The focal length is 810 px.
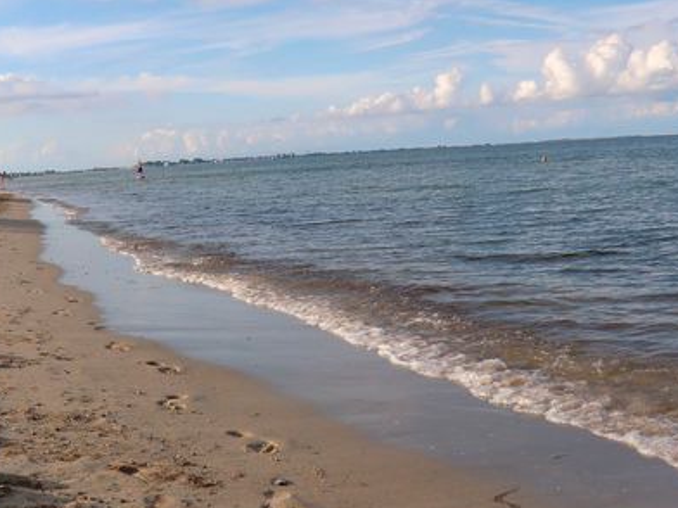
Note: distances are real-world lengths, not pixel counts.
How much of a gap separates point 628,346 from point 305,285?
6.84 meters

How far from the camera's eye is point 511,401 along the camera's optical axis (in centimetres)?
749

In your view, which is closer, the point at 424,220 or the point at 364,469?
the point at 364,469

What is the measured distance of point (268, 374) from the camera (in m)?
8.65

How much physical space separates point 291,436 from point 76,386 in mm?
2463

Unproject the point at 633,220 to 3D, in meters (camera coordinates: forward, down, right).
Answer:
(25.86, -1.05, 9.25)

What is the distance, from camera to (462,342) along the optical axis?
32.6ft

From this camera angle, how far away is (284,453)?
20.1 feet

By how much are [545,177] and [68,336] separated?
183ft

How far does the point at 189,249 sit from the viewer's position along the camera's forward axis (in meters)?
22.5

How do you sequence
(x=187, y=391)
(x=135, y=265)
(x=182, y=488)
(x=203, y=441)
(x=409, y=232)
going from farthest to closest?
(x=409, y=232) → (x=135, y=265) → (x=187, y=391) → (x=203, y=441) → (x=182, y=488)

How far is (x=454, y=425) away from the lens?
268 inches

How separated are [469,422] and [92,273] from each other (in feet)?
40.0

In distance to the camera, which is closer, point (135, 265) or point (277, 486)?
point (277, 486)

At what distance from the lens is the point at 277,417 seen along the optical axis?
23.2ft

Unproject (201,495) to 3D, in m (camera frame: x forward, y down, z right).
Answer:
(5.14, 1.55, -0.88)

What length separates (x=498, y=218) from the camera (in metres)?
28.2

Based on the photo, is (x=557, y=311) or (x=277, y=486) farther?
(x=557, y=311)

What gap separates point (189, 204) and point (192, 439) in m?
41.8

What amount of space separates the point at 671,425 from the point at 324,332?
5.11 metres

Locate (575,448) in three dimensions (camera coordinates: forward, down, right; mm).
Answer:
(6212, 1484, 1796)

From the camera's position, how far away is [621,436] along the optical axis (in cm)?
648

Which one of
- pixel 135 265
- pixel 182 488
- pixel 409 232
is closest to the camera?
pixel 182 488
